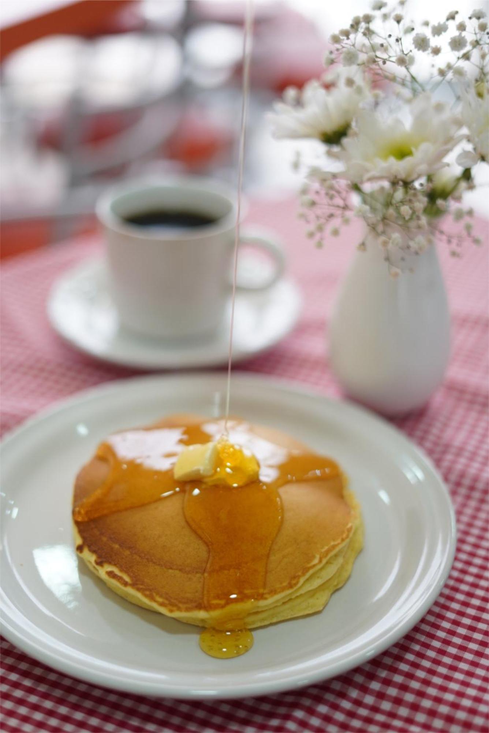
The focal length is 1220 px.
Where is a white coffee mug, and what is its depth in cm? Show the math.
Pixel: (173, 258)
Opposite edges: (144, 179), (205, 334)
Span in the image = sqrt((205 - 144)**2 + (334 - 179)**2) = 167 px
True span ~ 9.8 cm
Distance = focal length * true span / span in the image = 1220 * 9.8 / 167 = 71.6 cm
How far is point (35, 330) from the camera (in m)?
0.747
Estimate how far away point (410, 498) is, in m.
0.601
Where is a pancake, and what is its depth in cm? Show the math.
Pixel: (183, 551)
Opposite edges: (77, 542), (361, 538)
Span in the image = sqrt((361 - 77)**2 + (542 - 538)**2) = 284 px
True span ~ 12.8 cm
Distance = focal length * true span / span in the image = 1220 * 12.8 / 284 = 55.0 cm
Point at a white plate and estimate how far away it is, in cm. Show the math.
Pixel: (129, 349)
Opposite edges: (49, 318), (291, 329)
Span in the image = sqrt((291 - 49)**2 + (329 - 318)**2) = 242 px
True span ~ 14.6 cm
Distance = focal length * true span / span in the image = 1220 * 14.6 / 242 = 73.6 cm
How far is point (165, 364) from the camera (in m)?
0.698
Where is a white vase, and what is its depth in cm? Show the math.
Pixel: (391, 331)
Opposite edges: (374, 236), (386, 413)
Span in the image = sqrt((386 - 374)**2 + (413 - 236)**2) = 177 px
True span ~ 9.5 cm
Distance = focal length * true span / span in the image = 1220 * 9.5 / 177 = 65.5 cm
